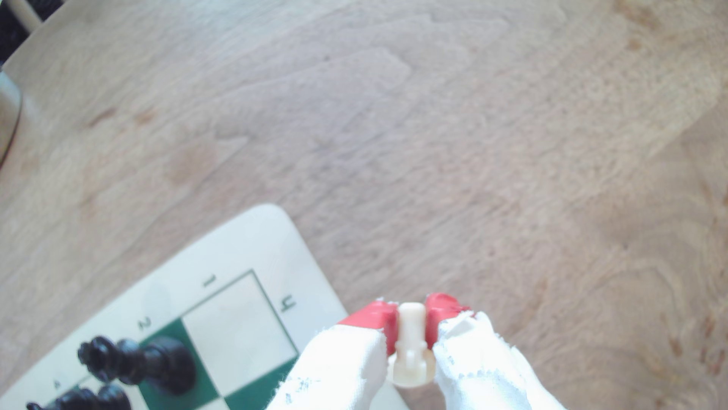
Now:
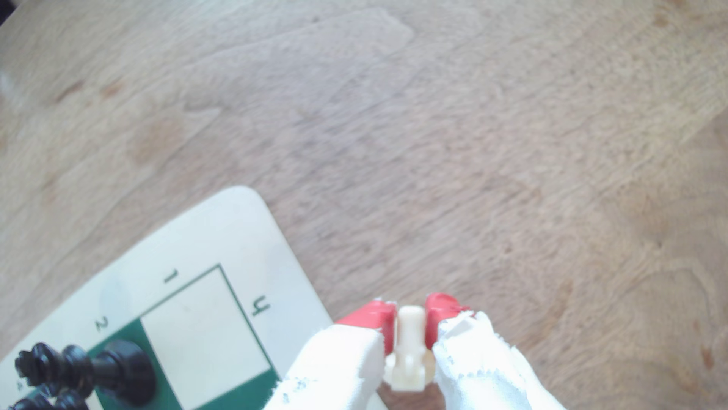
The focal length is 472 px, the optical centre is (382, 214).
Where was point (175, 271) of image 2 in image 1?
[213, 276]
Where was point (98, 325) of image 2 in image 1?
[141, 324]
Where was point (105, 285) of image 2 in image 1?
[147, 289]
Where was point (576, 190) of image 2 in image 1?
[550, 202]
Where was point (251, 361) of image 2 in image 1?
[280, 349]
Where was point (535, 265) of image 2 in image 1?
[514, 266]
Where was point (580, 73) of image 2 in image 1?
[556, 100]
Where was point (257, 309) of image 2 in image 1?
[285, 306]
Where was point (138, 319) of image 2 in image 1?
[179, 318]
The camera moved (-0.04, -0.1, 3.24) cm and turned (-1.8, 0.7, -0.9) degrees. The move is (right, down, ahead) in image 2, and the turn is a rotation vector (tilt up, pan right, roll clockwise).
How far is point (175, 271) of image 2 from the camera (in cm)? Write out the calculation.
In image 1: (213, 276)
Lens distortion: too large to triangulate
Estimated depth ≈ 14.5 cm
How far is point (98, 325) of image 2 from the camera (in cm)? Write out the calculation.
In image 1: (141, 324)
Lens distortion: too large to triangulate
Estimated depth ≈ 14.0 cm
